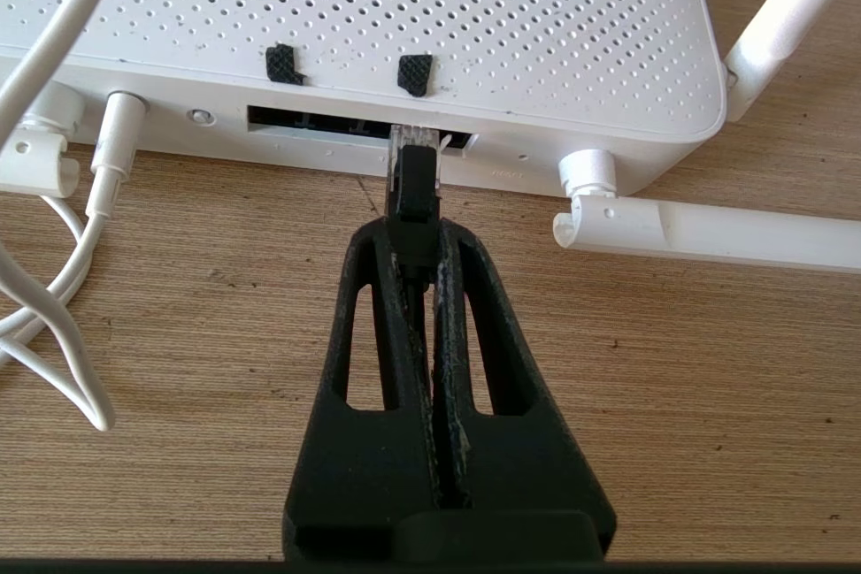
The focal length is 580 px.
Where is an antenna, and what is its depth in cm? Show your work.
Location: (805, 9)
Edges: (767, 0), (807, 31)
Apparent size = √((807 − 767)² + (31 − 0)²) = 51 px
Physical size ≈ 1.3 cm
Distance from the camera = focal length × physical size ÷ apparent size = 580 × 1.3 ÷ 51 = 14.8 cm
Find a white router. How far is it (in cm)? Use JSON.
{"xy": [266, 33], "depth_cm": 13.3}
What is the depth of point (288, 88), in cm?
13.1
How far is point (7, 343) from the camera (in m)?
0.130
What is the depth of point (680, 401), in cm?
15.6
